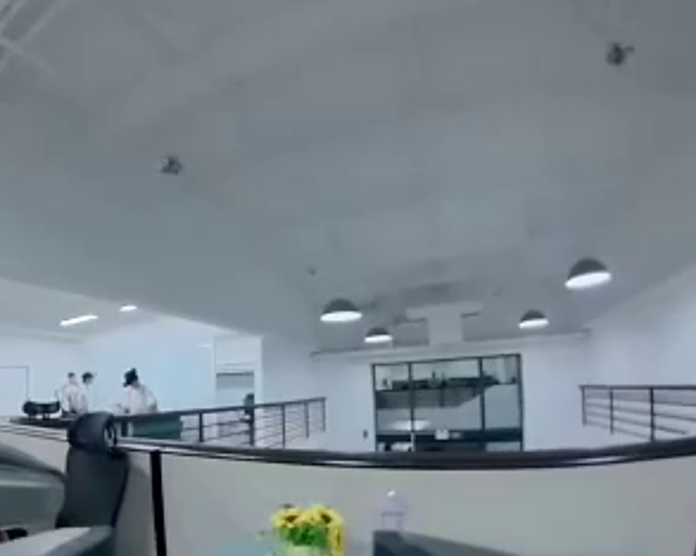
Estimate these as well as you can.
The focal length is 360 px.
nearest to cam (the surface at (x=469, y=162)|the surface at (x=371, y=127)) - the surface at (x=371, y=127)
nearest to cam (the surface at (x=108, y=58)|the surface at (x=500, y=253)) - the surface at (x=108, y=58)
nearest to cam (the surface at (x=473, y=466)|the surface at (x=136, y=234)) - the surface at (x=473, y=466)
lens-to-surface at (x=367, y=93) distance - 3.04 m
the surface at (x=108, y=58) to the surface at (x=367, y=93) dist - 2.03 m
